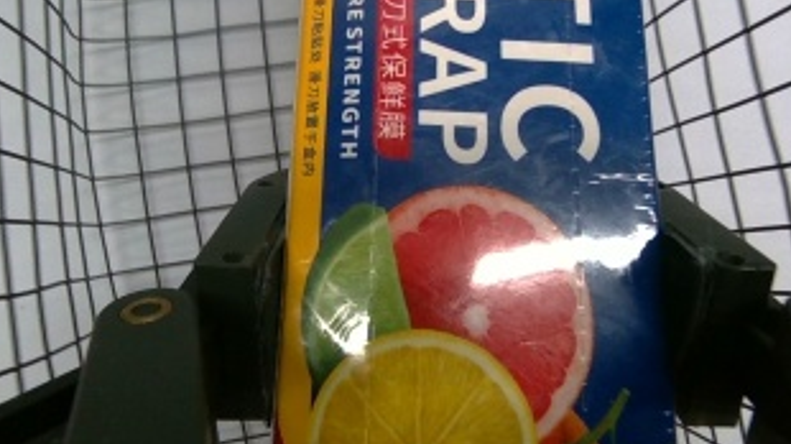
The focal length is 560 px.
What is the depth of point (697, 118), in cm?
17.3
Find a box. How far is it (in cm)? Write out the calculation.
Pixel: (475, 394)
Endpoints: (292, 200), (654, 200)
Size in the image = 654 - 292 = 362 px
Actual size: about 5.3 cm
Distance from the camera = focal length * actual size / size in the image = 560 * 5.3 / 362 = 8.2 cm
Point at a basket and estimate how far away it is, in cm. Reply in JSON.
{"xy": [105, 3], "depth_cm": 16.7}
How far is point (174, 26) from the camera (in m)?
0.168
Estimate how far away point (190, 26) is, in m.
0.169
